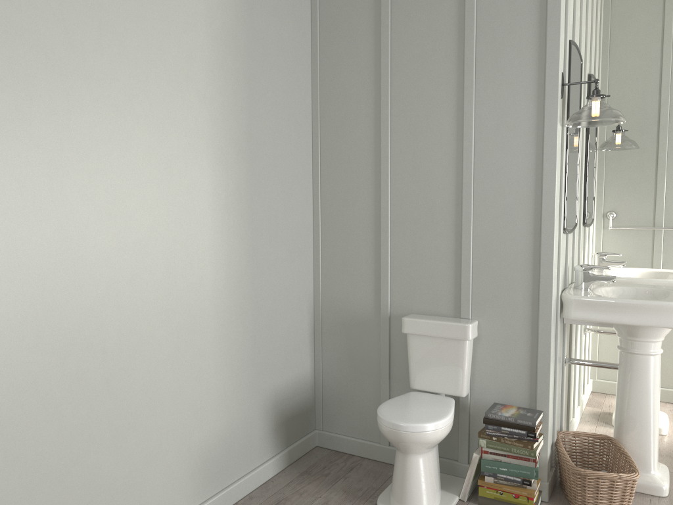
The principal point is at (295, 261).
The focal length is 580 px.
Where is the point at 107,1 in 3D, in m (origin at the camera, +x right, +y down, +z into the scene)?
(-0.62, -0.85, 1.90)

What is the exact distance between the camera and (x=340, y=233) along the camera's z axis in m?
2.99

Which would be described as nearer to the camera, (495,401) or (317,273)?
(495,401)

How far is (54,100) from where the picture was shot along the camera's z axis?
175 cm

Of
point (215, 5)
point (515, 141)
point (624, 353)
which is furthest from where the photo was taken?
point (624, 353)

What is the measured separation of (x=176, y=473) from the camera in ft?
7.42

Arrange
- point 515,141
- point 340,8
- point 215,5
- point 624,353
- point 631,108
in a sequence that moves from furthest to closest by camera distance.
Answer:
point 631,108 > point 340,8 > point 624,353 > point 515,141 > point 215,5

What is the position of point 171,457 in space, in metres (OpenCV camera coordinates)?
(-0.48, 0.75, 2.24)

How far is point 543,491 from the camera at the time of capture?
255 centimetres

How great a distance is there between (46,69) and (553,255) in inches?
80.2

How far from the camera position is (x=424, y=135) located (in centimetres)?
271

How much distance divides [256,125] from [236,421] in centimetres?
133

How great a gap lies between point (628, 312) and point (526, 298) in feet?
1.36

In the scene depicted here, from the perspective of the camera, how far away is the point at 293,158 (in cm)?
288

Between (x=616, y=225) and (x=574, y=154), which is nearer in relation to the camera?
(x=574, y=154)

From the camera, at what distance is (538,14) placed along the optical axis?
94.8 inches

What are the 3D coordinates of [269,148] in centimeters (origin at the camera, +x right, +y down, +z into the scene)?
(-12, -52, 270)

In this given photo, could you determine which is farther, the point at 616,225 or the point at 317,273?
the point at 616,225

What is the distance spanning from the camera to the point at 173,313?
221cm

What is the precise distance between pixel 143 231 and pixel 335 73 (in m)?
1.41

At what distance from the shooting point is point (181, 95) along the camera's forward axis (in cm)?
220

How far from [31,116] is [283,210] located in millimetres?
1352

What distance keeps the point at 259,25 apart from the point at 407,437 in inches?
74.2
